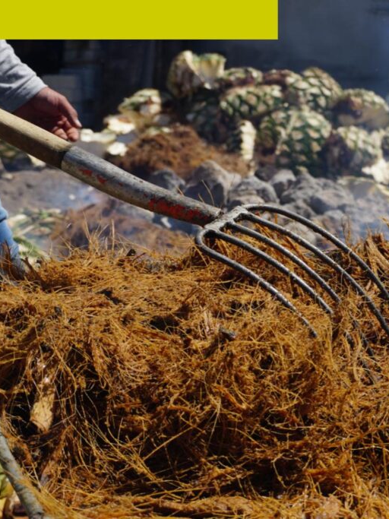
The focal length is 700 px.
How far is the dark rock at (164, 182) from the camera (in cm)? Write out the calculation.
Edge pixels: (151, 173), (185, 187)
Real size ~ 28.9 cm
Size in the image = sqrt((185 - 151)**2 + (187 - 173)**2) = 37 px
Depth = focal length * real size / size in the image = 700 * 28.9 / 37 = 546.8 cm
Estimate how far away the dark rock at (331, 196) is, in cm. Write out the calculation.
Edge pixels: (309, 201), (354, 201)
Real size ~ 33.7 cm
Size in the image = 354 - 309 = 45 px
Depth = focal length * real size / size in the image = 700 * 33.7 / 45 = 524.2 cm
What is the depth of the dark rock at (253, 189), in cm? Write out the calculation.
Edge pixels: (227, 199), (278, 197)
Real size ~ 38.0 cm
Size in the image = sqrt((278 - 227)**2 + (199 - 197)**2) = 51 px
Depth = focal length * real size / size in the image = 700 * 38.0 / 51 = 521.6 cm
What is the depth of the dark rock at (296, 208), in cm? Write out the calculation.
Edge pixels: (283, 203), (315, 216)
Real size ~ 24.4 cm
Size in the image = sqrt((315 - 283)**2 + (216 - 203)**2) = 35 px
Depth = focal length * real size / size in the image = 700 * 24.4 / 35 = 488.0 cm
